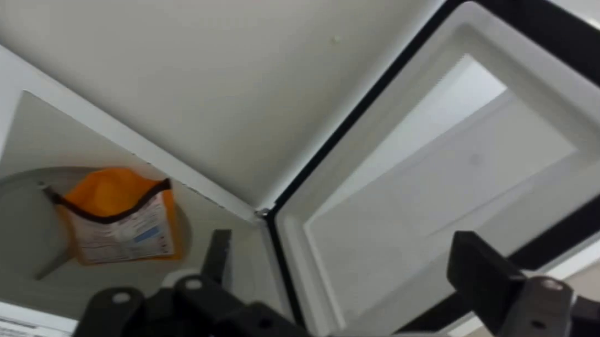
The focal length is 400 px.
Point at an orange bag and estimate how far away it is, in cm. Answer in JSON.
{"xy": [118, 208], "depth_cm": 50.1}
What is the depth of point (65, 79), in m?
0.433
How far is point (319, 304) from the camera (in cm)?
47.0
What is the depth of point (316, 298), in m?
0.475
